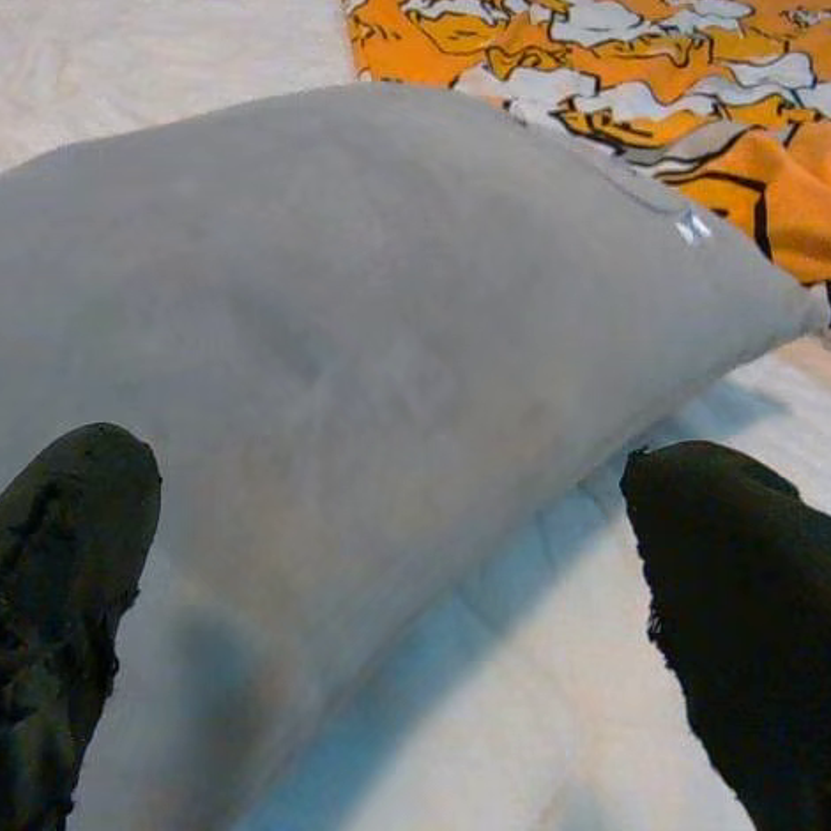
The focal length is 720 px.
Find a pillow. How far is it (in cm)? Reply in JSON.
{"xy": [303, 338], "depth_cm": 17.6}
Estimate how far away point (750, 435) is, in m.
0.340
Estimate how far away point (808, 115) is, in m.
0.620
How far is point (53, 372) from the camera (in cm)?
15.4
